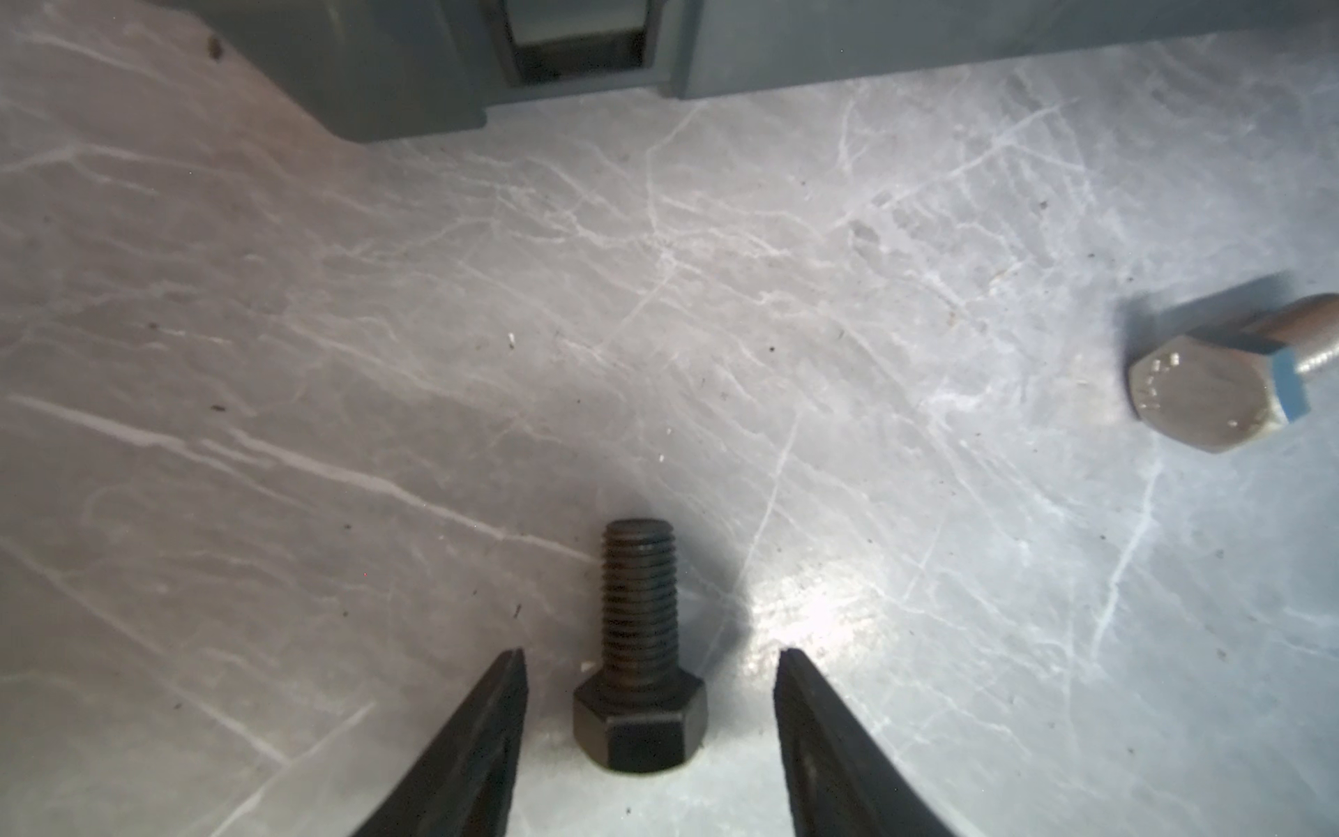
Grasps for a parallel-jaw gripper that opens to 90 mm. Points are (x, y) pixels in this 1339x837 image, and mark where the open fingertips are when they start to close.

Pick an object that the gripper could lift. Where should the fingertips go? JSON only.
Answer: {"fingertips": [[493, 658], [757, 603]]}

